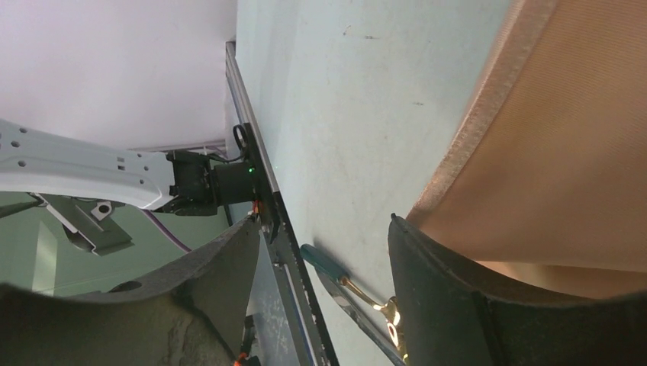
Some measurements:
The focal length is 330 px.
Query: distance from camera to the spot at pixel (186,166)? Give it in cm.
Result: 44.6 cm.
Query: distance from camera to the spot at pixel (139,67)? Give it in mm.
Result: 625 mm.
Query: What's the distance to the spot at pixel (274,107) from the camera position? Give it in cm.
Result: 40.7 cm.
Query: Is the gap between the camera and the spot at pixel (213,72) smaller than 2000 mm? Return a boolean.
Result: True
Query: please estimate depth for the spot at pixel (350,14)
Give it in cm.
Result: 21.3 cm.
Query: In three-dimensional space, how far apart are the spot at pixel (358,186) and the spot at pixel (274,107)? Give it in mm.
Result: 215 mm.
